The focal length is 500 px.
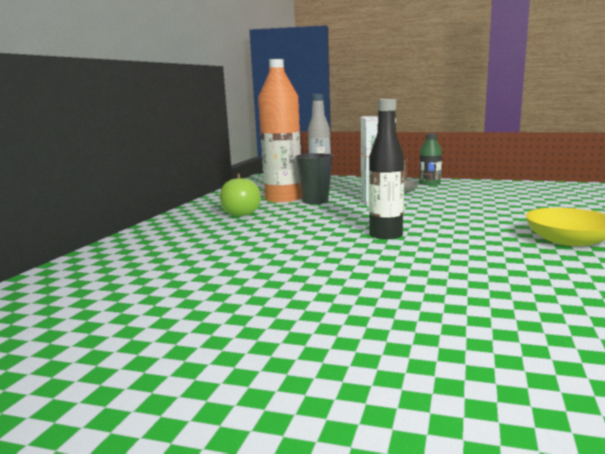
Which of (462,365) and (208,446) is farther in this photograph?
(462,365)

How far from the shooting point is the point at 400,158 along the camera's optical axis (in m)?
0.81

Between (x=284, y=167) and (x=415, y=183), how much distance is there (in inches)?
12.88

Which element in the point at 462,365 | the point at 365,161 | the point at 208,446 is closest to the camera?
the point at 208,446

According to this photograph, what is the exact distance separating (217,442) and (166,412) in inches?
2.51

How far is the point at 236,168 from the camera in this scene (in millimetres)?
2465

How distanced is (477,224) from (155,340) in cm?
61.5

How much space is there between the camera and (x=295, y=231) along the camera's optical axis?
0.91 m

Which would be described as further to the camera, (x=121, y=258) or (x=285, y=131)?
(x=285, y=131)

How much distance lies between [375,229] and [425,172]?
475 millimetres

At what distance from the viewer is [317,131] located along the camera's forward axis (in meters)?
1.35

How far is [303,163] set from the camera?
107.6 centimetres

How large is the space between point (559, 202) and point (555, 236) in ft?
1.13

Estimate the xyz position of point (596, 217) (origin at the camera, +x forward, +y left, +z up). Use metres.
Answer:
(0.811, -0.501, 0.016)

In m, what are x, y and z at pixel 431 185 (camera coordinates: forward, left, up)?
(1.256, -0.332, 0.108)

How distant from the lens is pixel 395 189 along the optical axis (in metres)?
0.82

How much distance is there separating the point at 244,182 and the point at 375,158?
1.006ft

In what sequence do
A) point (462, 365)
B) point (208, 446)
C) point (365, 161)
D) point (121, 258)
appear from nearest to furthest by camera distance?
point (208, 446) < point (462, 365) < point (121, 258) < point (365, 161)

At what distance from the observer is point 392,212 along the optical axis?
82.6 centimetres

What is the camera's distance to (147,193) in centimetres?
116.7

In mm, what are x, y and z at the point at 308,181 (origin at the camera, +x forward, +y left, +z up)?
(1088, -13, 100)

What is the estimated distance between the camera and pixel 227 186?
1.00m
